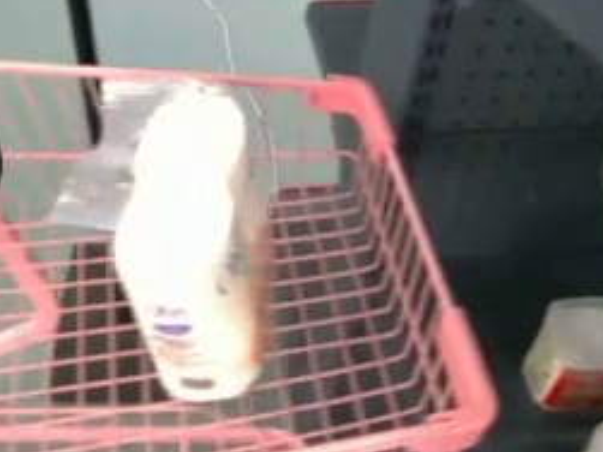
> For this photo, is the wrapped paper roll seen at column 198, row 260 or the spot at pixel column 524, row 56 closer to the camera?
wrapped paper roll seen at column 198, row 260
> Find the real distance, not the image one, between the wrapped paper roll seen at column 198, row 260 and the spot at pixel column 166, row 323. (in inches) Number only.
2.1
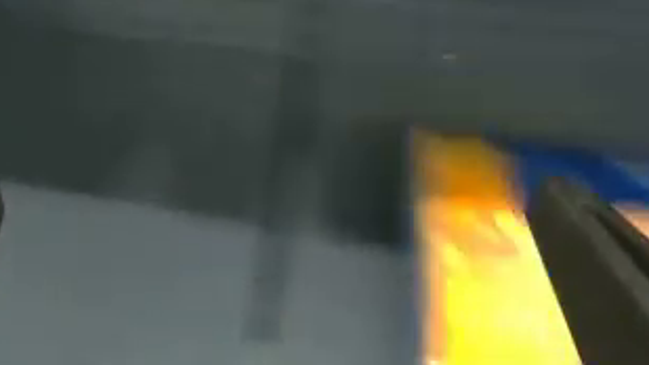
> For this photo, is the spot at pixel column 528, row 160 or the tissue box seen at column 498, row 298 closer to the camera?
tissue box seen at column 498, row 298
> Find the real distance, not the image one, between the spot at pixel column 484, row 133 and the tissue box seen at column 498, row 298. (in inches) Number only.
6.9
